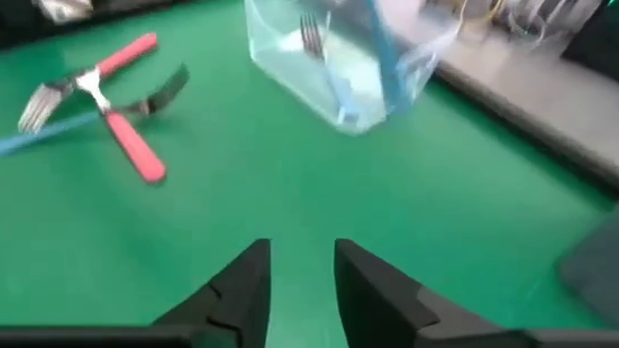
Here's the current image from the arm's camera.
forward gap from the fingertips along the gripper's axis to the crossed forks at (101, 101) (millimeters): 267
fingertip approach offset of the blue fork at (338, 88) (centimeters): 25.6
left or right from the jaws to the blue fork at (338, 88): right
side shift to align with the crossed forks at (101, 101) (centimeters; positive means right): -17.6
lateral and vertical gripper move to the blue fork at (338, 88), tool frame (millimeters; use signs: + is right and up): (53, 28)
